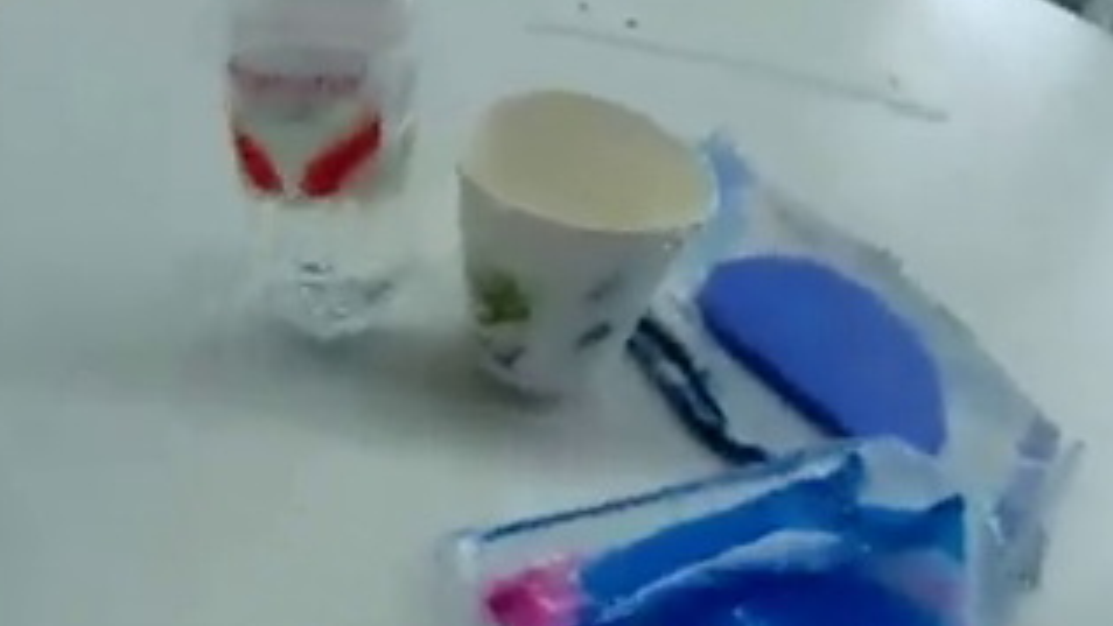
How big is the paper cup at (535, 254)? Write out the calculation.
Real size ≈ 8.5 cm
Endpoints: (476, 342), (631, 113)
Apparent size = √((631 - 476)² + (342 - 113)²) = 277 px
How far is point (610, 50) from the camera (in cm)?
41.9
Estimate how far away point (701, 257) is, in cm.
28.8
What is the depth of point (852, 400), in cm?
25.8
